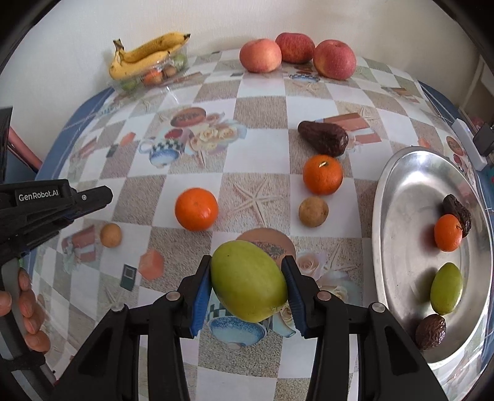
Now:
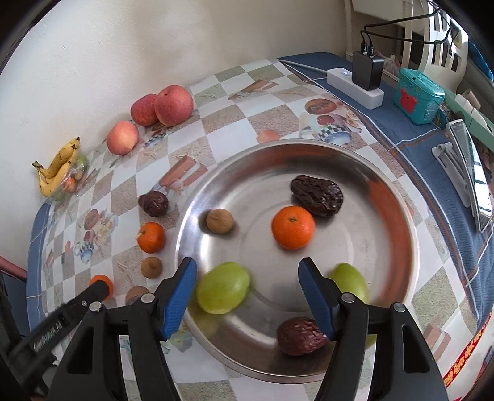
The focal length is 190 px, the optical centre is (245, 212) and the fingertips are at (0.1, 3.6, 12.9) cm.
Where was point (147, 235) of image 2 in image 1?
[330, 171]
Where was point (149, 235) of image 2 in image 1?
[332, 172]
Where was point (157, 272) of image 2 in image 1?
[321, 222]
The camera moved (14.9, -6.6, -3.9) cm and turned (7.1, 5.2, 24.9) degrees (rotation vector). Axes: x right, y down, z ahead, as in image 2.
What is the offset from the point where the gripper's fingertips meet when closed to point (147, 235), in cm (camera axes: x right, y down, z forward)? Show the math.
Same point in image 1: (330, 171)
Lens distortion: too large to triangulate
Estimated depth ≈ 18.9 cm
Right of the camera ≈ -10.9 cm
Down from the camera ≈ 2.6 cm
From the fingertips = (right, down, depth) - fingertips = (-10.9, 2.6, 18.9) - (0.1, 3.6, 12.9) = (-11.0, -1.0, 6.0) cm
Between the fingers? no
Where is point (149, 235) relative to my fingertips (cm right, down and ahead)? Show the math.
Same point in image 1: (332, 172)
Lens distortion: too large to triangulate
Estimated depth ≈ 18.9 cm
Right of the camera ≈ -10.7 cm
Down from the camera ≈ 2.6 cm
From the fingertips = (right, down, depth) - fingertips = (-10.7, 2.6, 18.9) - (0.1, 3.6, 12.9) = (-10.8, -1.0, 6.0) cm
Between the fingers? no
